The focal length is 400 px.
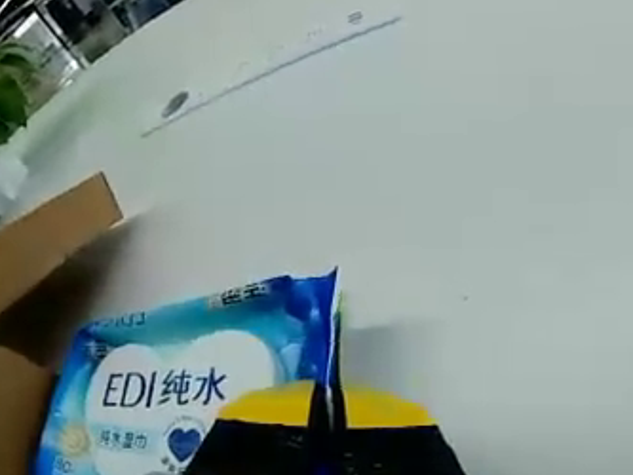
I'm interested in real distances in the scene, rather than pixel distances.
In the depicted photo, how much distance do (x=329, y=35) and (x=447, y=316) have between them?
27.9 cm

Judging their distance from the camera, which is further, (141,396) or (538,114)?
(538,114)

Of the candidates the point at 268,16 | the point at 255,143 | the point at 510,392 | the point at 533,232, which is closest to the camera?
the point at 510,392

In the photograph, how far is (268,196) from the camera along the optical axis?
0.783 feet

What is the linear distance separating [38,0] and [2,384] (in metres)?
6.60

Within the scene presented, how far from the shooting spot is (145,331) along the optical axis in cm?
16.6

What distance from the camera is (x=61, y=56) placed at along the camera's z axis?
4.49 meters

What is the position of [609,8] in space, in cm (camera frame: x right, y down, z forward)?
(20.4, -15.2, 18.9)

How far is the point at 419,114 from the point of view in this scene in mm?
219

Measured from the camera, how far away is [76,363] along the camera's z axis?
0.18 meters

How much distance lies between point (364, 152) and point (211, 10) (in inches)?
21.98

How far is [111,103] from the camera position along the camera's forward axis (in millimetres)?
553

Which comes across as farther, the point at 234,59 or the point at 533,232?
the point at 234,59

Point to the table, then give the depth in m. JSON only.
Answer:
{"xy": [592, 179], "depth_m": 0.146}

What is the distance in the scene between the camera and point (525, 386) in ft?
0.40

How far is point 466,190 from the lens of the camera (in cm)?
17.6

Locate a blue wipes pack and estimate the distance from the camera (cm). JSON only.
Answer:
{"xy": [183, 388], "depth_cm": 14.3}

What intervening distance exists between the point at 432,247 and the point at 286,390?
9.7 centimetres

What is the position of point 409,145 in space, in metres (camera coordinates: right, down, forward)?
(0.051, -0.049, 0.209)
